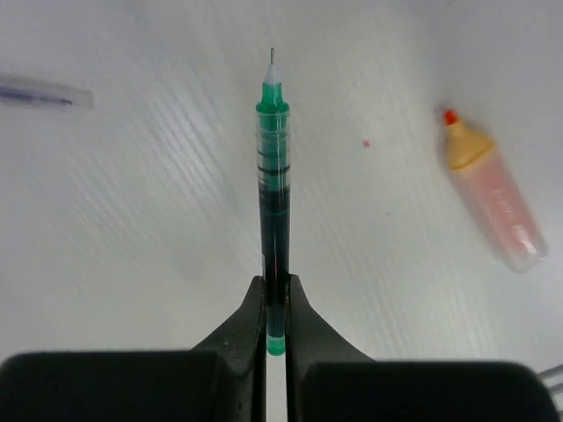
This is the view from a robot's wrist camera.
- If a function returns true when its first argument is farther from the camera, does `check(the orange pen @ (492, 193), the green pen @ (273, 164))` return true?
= yes
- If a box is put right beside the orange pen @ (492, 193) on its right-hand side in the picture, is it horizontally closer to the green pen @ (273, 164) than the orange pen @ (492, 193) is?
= no
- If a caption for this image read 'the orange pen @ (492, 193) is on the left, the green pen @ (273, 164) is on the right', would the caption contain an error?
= yes
